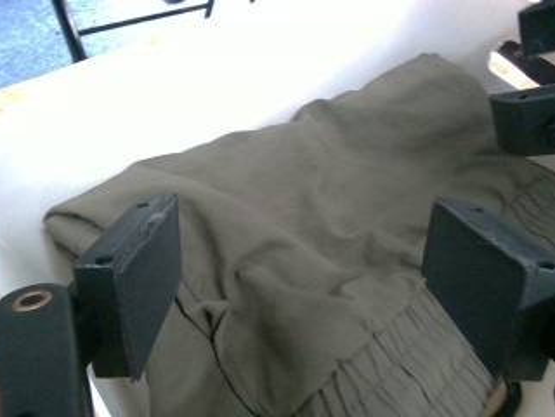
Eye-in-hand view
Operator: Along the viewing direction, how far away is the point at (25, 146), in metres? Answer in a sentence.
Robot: The range from the camera to the point at (25, 146) is 0.127 m.
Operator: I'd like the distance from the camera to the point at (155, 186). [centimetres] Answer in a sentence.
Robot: The point at (155, 186) sits 15.6 cm from the camera.
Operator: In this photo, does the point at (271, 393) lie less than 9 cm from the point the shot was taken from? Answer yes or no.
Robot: No.
